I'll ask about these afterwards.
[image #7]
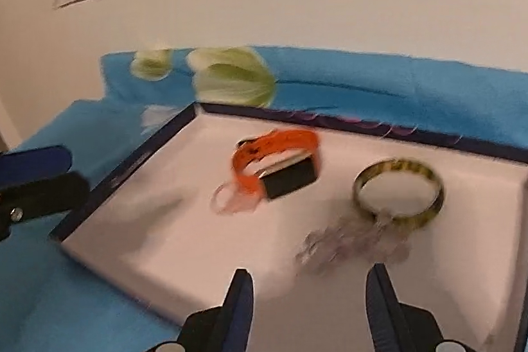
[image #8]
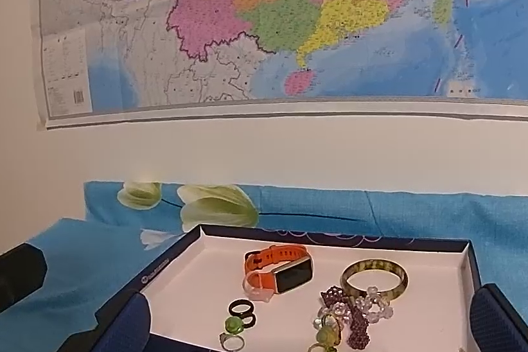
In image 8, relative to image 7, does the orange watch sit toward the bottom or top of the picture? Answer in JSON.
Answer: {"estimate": "bottom"}
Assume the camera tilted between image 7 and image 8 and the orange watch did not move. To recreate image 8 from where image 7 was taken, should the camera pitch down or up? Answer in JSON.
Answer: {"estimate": "up"}
